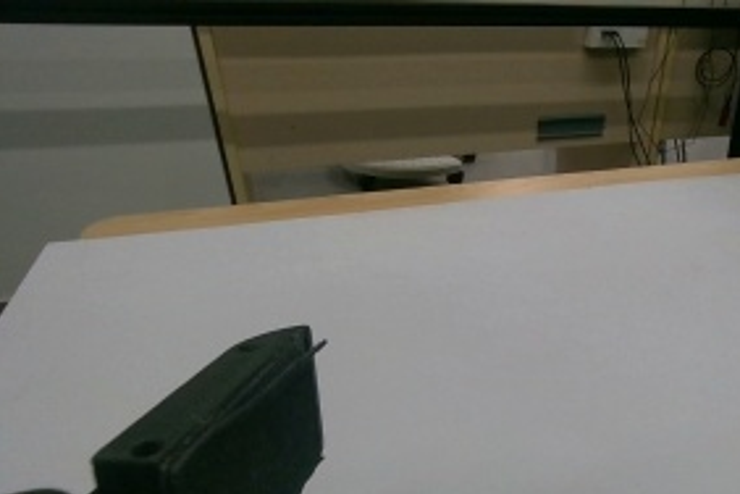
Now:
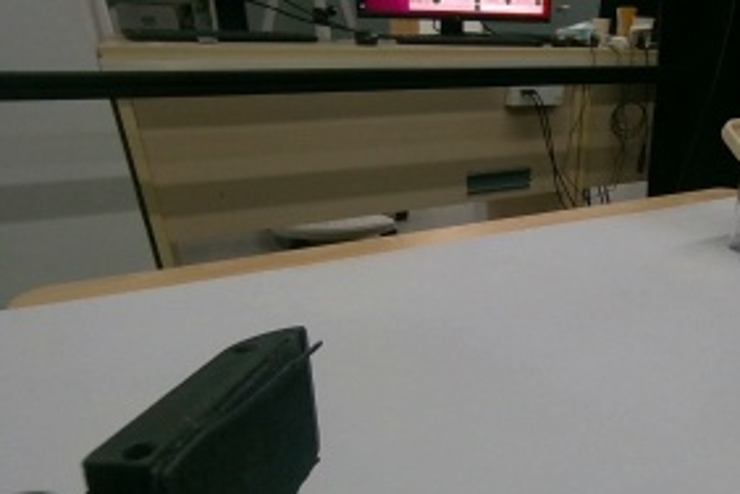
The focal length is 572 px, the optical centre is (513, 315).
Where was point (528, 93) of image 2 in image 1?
[610, 34]
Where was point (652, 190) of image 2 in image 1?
[734, 148]
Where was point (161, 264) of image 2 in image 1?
[234, 195]
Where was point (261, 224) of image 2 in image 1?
[329, 160]
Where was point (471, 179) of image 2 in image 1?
[541, 124]
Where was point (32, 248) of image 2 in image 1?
[118, 172]
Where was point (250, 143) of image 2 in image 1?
[322, 76]
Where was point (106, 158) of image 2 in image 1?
[185, 86]
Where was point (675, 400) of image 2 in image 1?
[739, 398]
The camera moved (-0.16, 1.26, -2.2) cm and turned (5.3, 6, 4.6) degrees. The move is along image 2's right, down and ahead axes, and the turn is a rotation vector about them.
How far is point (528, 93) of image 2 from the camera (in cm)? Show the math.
Match in image 1: (610, 34)
Lens distortion: small
With the camera's turn undone = (610, 34) rotated by (-5.3, -6, -4.6) degrees = (527, 95)
Shift in y = 95 - 93 = 2 px, too small to triangulate
Depth by eye ≈ 159.8 cm
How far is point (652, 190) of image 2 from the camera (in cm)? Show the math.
Match in image 1: (734, 148)
Lens distortion: small
With the camera's turn undone = (734, 148) rotated by (-5.3, -6, -4.6) degrees = (652, 195)
Shift in y = 195 - 190 = 5 px, too small to triangulate
Depth by eye ≈ 171.6 cm
